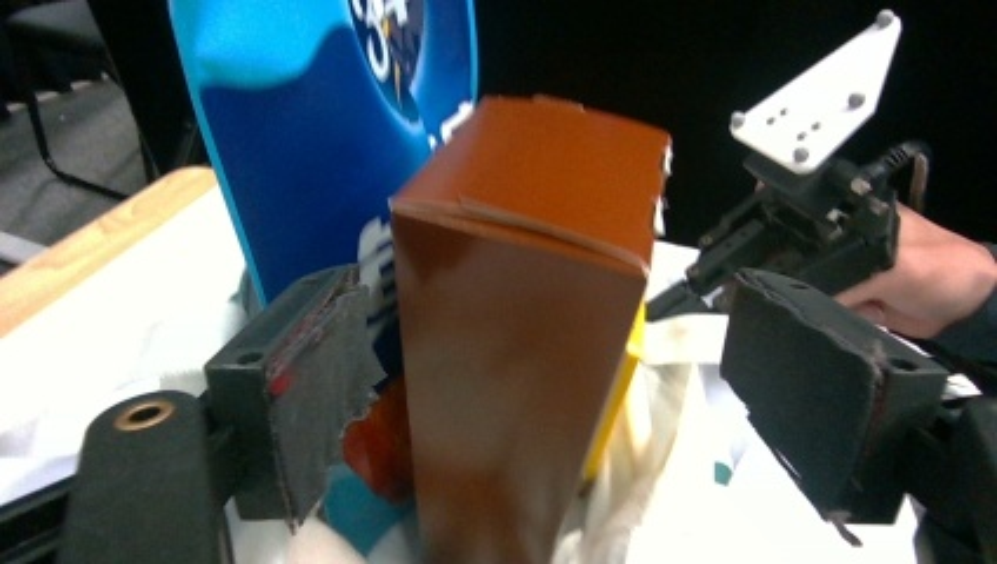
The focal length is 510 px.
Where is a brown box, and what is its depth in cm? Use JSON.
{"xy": [525, 210], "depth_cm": 10.4}
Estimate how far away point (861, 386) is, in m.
0.07
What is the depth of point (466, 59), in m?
0.21
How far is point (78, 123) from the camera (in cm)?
177.2
